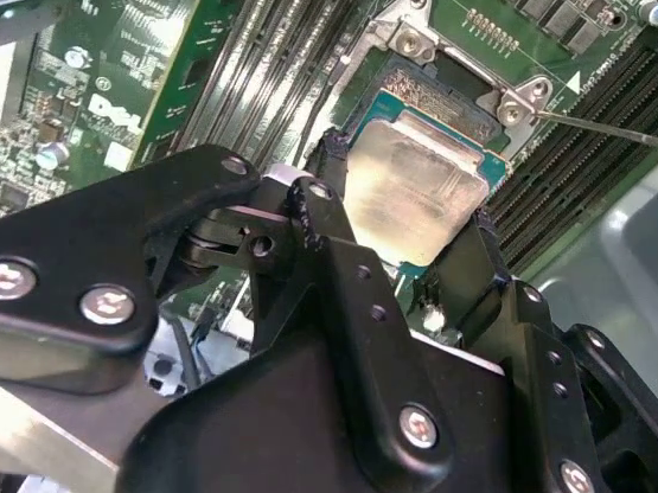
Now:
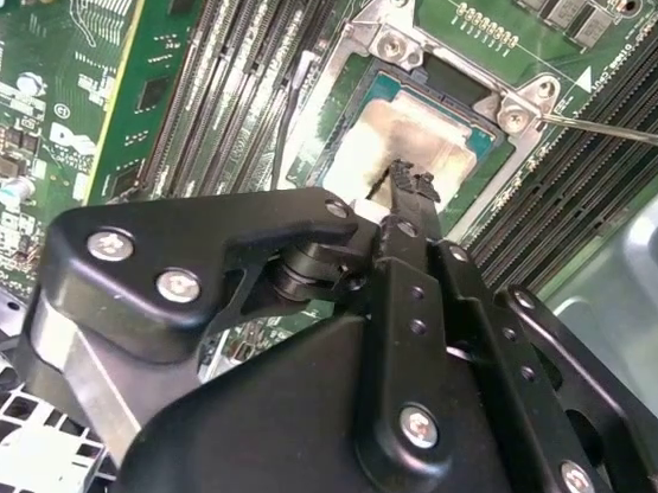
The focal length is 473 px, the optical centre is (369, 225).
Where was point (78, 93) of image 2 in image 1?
[120, 68]
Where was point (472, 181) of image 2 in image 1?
hidden
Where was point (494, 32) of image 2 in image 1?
[499, 36]
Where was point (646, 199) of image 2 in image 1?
[622, 192]
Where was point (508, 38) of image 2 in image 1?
[509, 42]
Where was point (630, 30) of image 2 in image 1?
[615, 41]
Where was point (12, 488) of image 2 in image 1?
hidden
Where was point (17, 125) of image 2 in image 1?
[59, 94]
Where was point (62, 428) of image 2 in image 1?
hidden
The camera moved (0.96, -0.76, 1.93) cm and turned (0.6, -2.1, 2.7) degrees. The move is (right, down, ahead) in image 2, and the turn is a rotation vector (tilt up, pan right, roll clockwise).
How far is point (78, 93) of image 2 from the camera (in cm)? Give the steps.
Match in image 1: (120, 68)
Lens distortion: small
Without the rotation = (120, 68) rotated by (-0.6, 2.1, -2.7) degrees = (136, 88)
Parallax in x = 136 - 78 = 58 px
Pixels from centre = 136 - 369 = -233 px
Depth = (focal length × move right - pixels from centre × move ahead) / parallax = (473 × 0.96 - (-233) × 1.93) / 58 = (454.08 - (-449.69)) / 58 = 903.77 / 58 = 15.6 cm
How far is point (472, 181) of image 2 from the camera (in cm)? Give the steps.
Match in image 1: hidden, so can't triangulate
Estimated depth ≈ 16.9 cm
